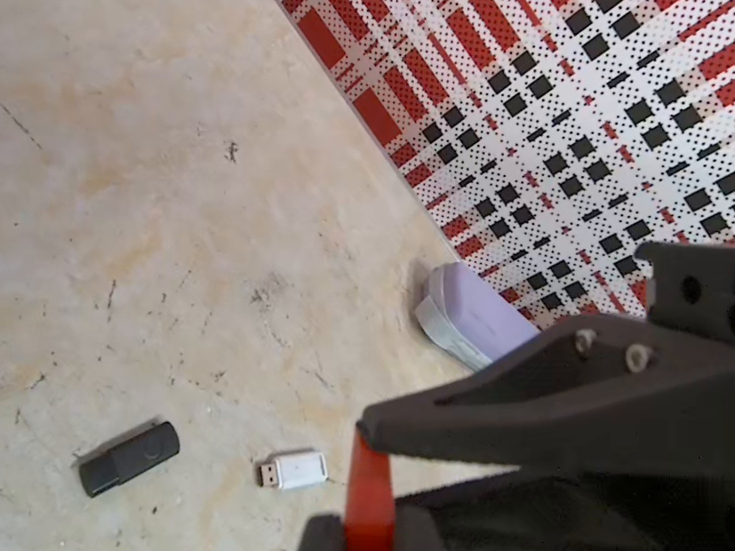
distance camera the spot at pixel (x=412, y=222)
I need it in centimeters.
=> 66.0 cm.
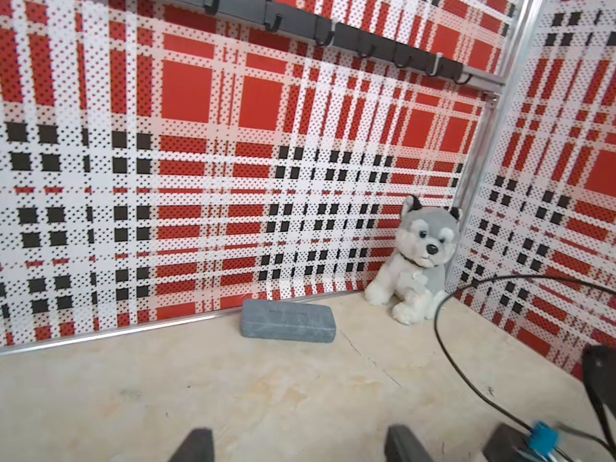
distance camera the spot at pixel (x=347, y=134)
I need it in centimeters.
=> 67.5 cm.
